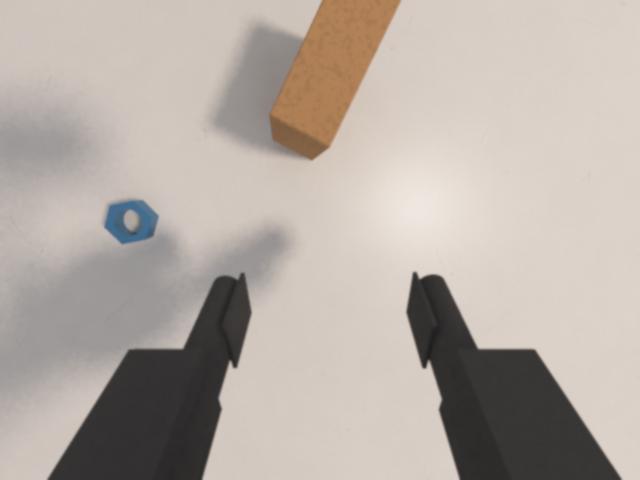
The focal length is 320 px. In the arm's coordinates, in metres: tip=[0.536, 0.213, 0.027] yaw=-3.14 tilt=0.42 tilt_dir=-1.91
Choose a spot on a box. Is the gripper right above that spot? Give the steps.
Box: at (328, 73)
Spot straight below the gripper: (306, 246)
Error right in the picture ≈ 0.004 m
Error up in the picture ≈ 0.092 m
Picture right, in the arm's axes = (cos(yaw), sin(yaw)) = (cos(-3.14), sin(-3.14)) = (-1.000, -0.002)
Picture up, in the arm's axes = (-sin(yaw), cos(yaw)) = (0.002, -1.000)
Move = error right × picture right + error up × picture up = 0.004 × (-1.000, -0.002) + 0.092 × (0.002, -1.000) = (-0.004, -0.092) m
Target = tip + move = (0.536, 0.213) + (-0.004, -0.092) = (0.532, 0.121) m
Distance to move = √((-0.004)² + (-0.092)²) = 0.092 m
Lined up (within 0.02 m)? 0.092 ≥ 0.02, so no
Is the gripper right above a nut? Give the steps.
Nut: at (119, 224)
Spot straight below the gripper: (306, 246)
Error right in the picture ≈ -0.123 m
Error up in the picture ≈ 0.020 m
Picture right, in the arm's axes = (cos(yaw), sin(yaw)) = (cos(-3.14), sin(-3.14)) = (-1.000, -0.002)
Picture up, in the arm's axes = (-sin(yaw), cos(yaw)) = (0.002, -1.000)
Move = error right × picture right + error up × picture up = -0.123 × (-1.000, -0.002) + 0.020 × (0.002, -1.000) = (0.123, -0.020) m
Target = tip + move = (0.536, 0.213) + (0.123, -0.020) = (0.659, 0.193) m
Distance to move = √(0.123² + (-0.020)²) = 0.125 m
Lined up (within 0.02 m)? 0.125 ≥ 0.02, so no
